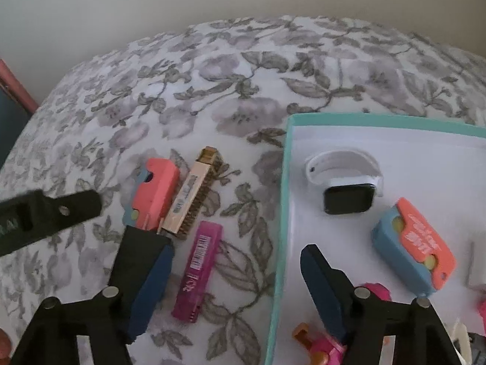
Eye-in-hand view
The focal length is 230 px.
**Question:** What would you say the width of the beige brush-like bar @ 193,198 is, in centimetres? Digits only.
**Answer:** 2.1

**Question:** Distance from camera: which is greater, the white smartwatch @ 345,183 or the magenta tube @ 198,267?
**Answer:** magenta tube

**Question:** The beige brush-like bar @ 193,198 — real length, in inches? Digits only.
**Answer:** 3.2

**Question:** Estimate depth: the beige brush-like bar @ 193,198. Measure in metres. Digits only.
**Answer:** 0.180

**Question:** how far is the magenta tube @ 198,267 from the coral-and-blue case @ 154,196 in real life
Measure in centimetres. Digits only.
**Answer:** 7.2

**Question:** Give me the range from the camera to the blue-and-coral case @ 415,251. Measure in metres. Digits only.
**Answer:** 0.109

